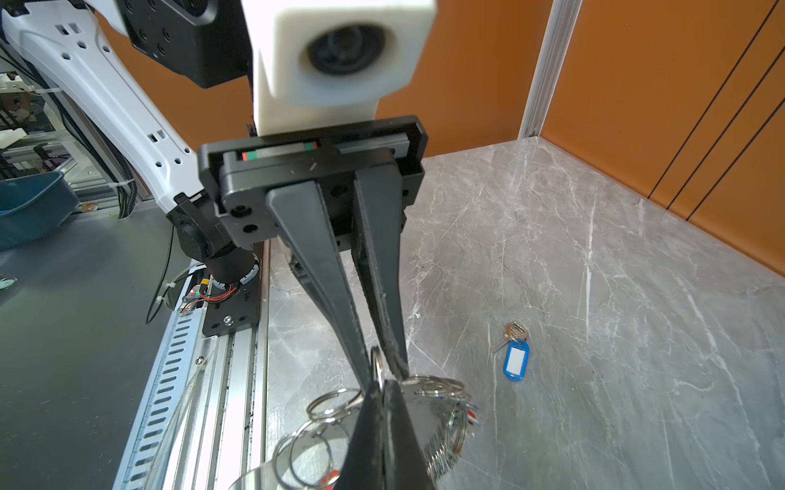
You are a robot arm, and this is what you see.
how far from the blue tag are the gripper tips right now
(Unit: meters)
The fingertips are 0.286 meters from the blue tag.
